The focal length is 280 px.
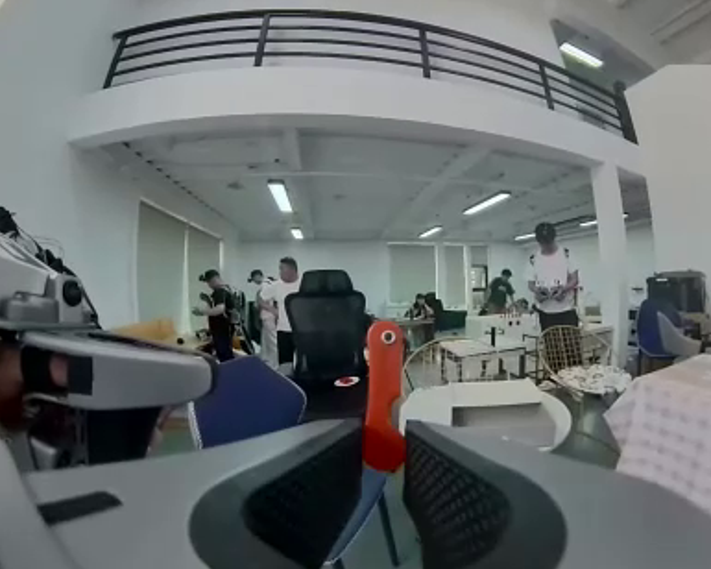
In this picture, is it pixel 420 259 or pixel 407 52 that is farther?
pixel 420 259

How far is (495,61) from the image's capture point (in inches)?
90.89

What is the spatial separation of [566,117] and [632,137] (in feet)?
5.06

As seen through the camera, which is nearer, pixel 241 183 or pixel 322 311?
pixel 322 311

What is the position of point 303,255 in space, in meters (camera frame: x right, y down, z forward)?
(-1.070, -0.589, 5.716)

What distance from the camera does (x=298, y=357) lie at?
167.8 centimetres

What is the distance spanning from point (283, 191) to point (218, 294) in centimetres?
162.9

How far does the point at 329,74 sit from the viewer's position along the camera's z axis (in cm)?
192.5

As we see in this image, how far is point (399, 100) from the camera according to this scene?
1.99 m

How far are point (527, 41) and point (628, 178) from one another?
2.23 m

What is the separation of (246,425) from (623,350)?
144.15 inches

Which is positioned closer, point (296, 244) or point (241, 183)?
point (241, 183)

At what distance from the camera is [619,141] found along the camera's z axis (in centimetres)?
230.6

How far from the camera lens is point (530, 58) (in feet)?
7.62

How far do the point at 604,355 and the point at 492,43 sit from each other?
3.75 m

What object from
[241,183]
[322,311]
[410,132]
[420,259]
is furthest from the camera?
[420,259]

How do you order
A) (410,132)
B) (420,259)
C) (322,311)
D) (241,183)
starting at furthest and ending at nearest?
(420,259)
(241,183)
(410,132)
(322,311)

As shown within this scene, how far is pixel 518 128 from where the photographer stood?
83.46 inches

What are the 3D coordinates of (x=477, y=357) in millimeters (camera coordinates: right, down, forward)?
(987, 603, 2093)

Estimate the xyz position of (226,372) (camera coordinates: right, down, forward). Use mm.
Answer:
(-429, 287, 868)

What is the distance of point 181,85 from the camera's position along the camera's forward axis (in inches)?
70.88

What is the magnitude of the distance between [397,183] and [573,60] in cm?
482.8

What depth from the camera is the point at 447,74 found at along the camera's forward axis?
88.90 inches
